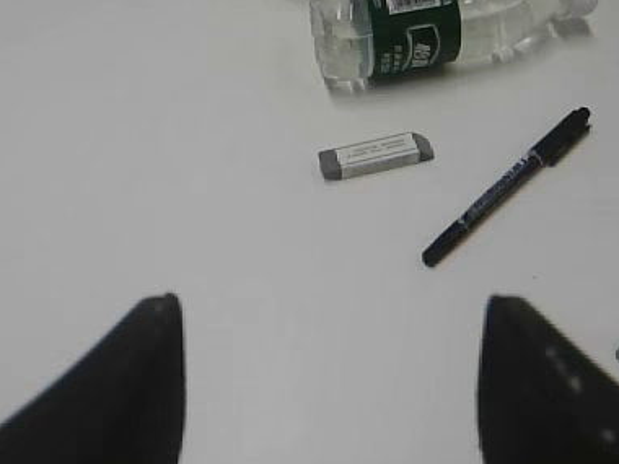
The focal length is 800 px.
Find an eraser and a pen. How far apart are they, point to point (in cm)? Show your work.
Eraser: at (377, 153), depth ≈ 44.4 cm
Pen: at (507, 184), depth ≈ 42.9 cm
Gap across the image ≈ 7.0 cm
Depth gap = 44.4 − 42.9 = 1.5 cm
Total distance = √(gap across the image² + depth gap²) = √(7.0² + 1.5²) = 7.2 cm
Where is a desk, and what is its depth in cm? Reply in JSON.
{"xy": [36, 101], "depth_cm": 49.0}
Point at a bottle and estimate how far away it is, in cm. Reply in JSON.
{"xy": [448, 23], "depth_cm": 46.2}
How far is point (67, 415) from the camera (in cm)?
8.4
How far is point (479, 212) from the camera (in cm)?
41.9
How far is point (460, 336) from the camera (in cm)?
38.2
